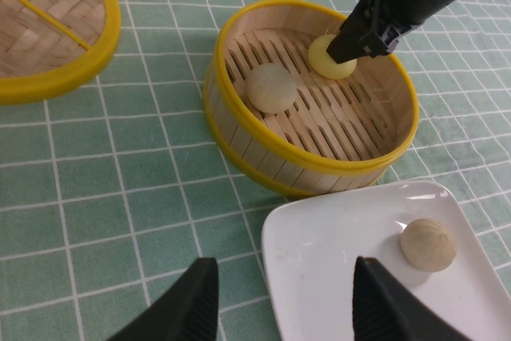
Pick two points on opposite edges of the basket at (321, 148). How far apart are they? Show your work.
Actual span ≈ 20.6 cm
Opposite edges: (219, 34), (386, 168)
Span in the image = √((386 - 219)² + (168 - 34)²) = 214 px
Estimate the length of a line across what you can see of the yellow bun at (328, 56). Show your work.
Actual span ≈ 5.4 cm
Opposite edges: (314, 40), (345, 77)
Span in the image = √((345 - 314)² + (77 - 40)²) = 48 px
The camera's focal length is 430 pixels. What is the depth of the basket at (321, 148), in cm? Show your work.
Depth = focal length · actual span / span in the image = 430 · 20.6 / 214 = 41.4 cm
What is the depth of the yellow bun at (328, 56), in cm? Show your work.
Depth = focal length · actual span / span in the image = 430 · 5.4 / 48 = 48.4 cm
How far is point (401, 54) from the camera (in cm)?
62.6
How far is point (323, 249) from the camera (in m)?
0.40
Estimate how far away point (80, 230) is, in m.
0.34
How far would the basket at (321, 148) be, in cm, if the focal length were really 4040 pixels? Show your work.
Depth = focal length · actual span / span in the image = 4040 · 20.6 / 214 = 388.9 cm
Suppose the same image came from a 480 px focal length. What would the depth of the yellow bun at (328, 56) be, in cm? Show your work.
Depth = focal length · actual span / span in the image = 480 · 5.4 / 48 = 54.0 cm
